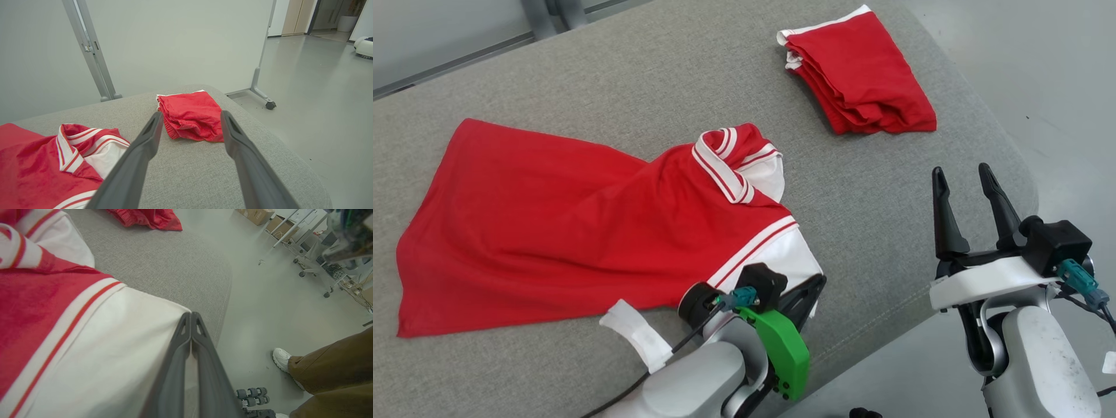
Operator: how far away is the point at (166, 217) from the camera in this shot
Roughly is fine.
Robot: ~28cm.
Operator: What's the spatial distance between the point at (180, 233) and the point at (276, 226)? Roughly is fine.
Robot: ~275cm.
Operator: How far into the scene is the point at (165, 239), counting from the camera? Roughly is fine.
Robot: ~28cm.
